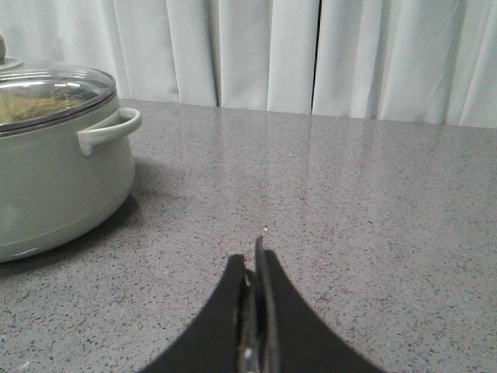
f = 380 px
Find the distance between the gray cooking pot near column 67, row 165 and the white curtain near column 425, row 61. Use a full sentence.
Between the gray cooking pot near column 67, row 165 and the white curtain near column 425, row 61, the distance is 0.596 meters.
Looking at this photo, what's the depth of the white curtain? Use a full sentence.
The distance from the camera to the white curtain is 0.662 meters.
